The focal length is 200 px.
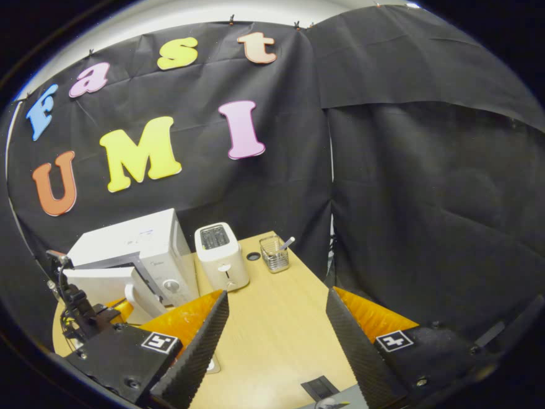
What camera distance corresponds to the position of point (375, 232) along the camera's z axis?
832 mm

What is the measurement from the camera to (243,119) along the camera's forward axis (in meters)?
0.80

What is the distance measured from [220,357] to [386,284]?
86.7 cm

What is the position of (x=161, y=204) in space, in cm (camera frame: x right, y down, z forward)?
(-48.9, -0.5, 77.1)

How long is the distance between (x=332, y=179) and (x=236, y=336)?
96.7 cm

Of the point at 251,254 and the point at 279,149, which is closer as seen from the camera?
the point at 251,254

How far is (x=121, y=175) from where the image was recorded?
2.150ft

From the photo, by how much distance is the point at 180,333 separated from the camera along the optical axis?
7.4 cm

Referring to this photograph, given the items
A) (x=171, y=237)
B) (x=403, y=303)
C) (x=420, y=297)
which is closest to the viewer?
(x=171, y=237)

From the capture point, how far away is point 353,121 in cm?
74.5

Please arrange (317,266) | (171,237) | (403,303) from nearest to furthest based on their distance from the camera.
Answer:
(171,237), (403,303), (317,266)

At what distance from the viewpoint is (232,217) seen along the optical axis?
0.92 m

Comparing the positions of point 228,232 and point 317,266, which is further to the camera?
point 317,266

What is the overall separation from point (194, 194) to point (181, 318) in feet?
2.61

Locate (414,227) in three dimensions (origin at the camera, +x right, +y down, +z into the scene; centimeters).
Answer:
(55.3, 8.9, 61.6)

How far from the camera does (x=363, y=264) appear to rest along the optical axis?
0.97 m

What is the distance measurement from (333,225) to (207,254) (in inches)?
33.85

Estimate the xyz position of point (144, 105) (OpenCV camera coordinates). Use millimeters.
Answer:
(-554, -510, 620)

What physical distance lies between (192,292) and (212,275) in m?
0.08

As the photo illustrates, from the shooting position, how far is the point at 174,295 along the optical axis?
0.43 metres

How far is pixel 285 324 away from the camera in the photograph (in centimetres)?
42.1

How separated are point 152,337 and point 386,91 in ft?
2.81

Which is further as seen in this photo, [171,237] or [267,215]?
[267,215]
